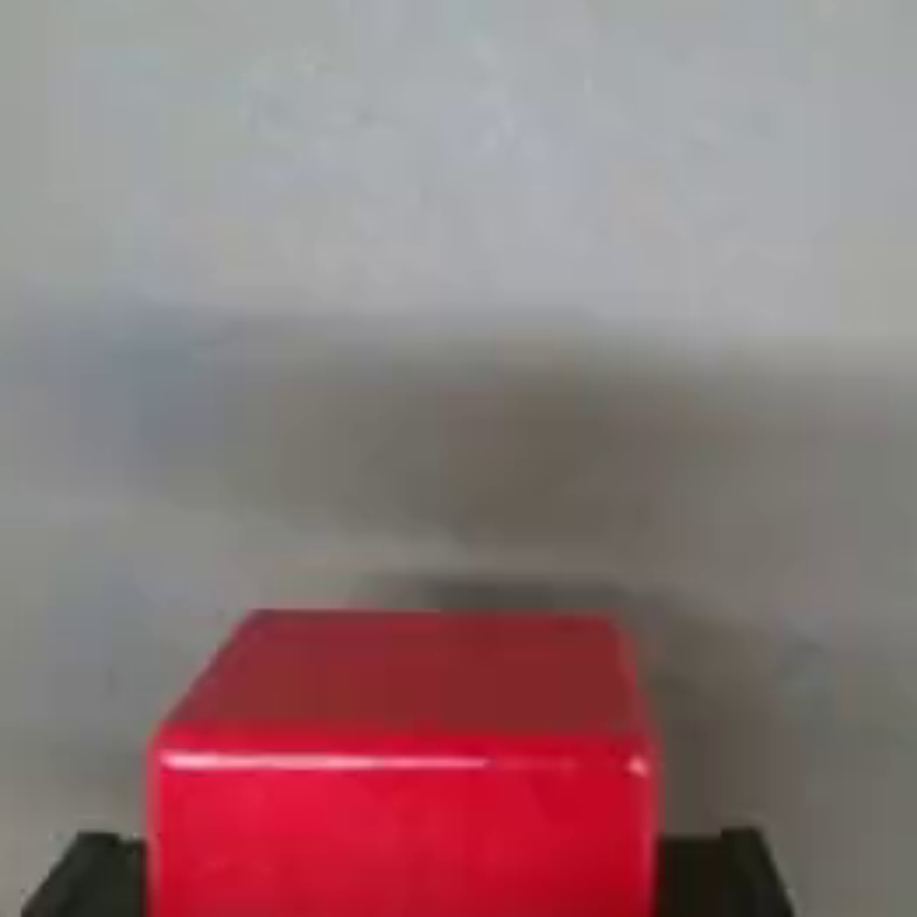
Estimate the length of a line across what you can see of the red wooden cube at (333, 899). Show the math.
Real span: about 4.5 cm
Edges: (145, 893), (652, 911)
Span in pixels = sqrt((652 - 145)^2 + (911 - 893)^2) = 507 px
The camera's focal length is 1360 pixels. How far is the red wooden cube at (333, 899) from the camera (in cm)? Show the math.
Depth = focal length * real span / span in pixels = 1360 * 4.5 / 507 = 12.1 cm
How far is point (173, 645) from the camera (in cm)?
23.4
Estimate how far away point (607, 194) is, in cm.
22.1
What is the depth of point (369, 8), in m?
0.22
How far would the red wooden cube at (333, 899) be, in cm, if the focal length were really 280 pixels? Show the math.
Depth = focal length * real span / span in pixels = 280 * 4.5 / 507 = 2.5 cm
